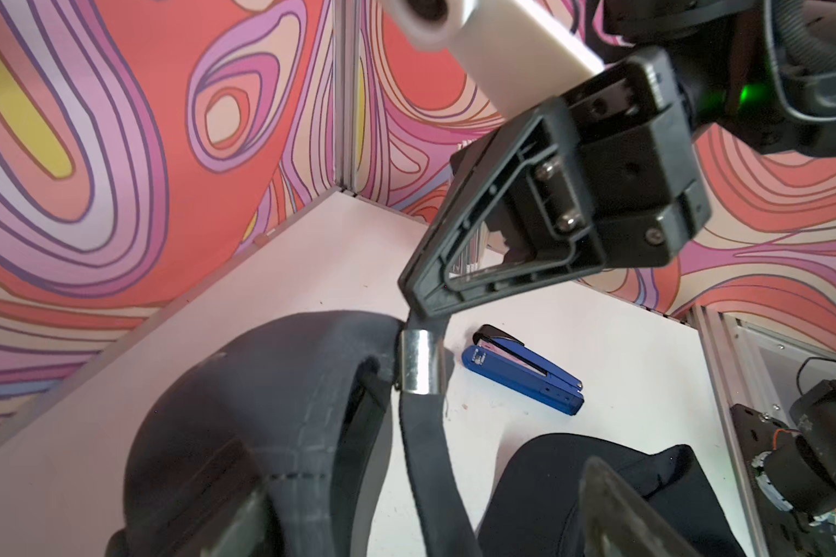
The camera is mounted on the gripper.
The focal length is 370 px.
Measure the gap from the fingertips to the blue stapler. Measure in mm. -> ~385 mm
